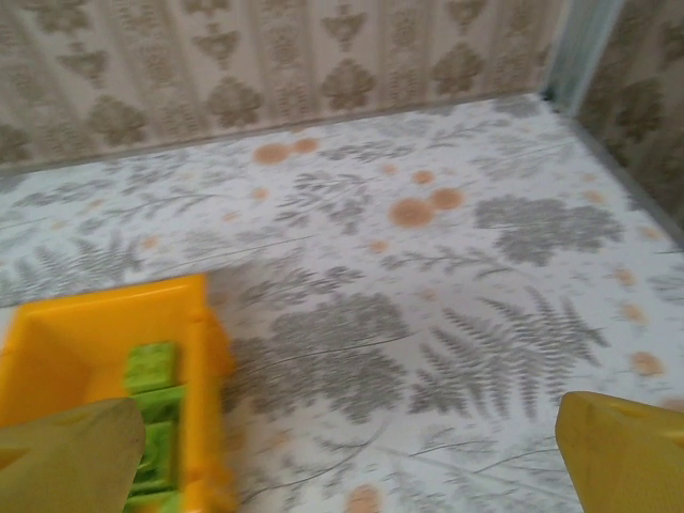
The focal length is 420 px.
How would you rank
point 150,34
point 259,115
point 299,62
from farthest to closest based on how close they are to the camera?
point 259,115 → point 299,62 → point 150,34

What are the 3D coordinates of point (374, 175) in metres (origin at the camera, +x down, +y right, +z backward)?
(-0.085, 0.031, -0.444)

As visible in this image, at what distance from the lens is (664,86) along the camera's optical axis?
0.42 meters

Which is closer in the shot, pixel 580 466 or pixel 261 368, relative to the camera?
pixel 580 466

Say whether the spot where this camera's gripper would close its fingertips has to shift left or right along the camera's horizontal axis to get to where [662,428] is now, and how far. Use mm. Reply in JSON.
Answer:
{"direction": "right", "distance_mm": 54}

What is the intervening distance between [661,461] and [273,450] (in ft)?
0.82

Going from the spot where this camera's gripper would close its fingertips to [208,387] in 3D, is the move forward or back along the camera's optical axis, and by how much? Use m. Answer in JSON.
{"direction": "forward", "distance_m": 0.147}

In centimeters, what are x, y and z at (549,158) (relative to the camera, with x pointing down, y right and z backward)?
(-10.5, 22.0, -44.6)

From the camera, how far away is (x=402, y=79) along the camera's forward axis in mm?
524

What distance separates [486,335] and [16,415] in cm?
30.9

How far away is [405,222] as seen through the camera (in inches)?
15.65

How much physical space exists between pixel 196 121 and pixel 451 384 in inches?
16.85

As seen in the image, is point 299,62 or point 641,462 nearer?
point 641,462

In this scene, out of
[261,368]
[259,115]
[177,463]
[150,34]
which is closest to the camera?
[177,463]

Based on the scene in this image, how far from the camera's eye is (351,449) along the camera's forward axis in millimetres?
272

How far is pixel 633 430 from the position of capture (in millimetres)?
71

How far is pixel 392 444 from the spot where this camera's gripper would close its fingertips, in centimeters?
20.1

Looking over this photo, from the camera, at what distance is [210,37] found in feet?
1.46

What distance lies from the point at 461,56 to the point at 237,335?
1.404 ft

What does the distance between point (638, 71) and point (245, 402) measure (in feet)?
1.70

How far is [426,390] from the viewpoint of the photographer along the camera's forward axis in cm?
29.3

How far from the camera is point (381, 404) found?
289mm

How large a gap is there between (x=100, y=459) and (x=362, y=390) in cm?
23.3

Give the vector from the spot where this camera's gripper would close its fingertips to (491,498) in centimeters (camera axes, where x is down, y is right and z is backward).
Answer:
(11.1, 8.7, -15.6)

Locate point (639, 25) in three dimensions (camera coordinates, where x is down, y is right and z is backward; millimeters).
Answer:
(-244, 311, -436)

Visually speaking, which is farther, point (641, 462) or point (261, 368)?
point (261, 368)

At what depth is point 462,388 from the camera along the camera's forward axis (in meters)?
0.29
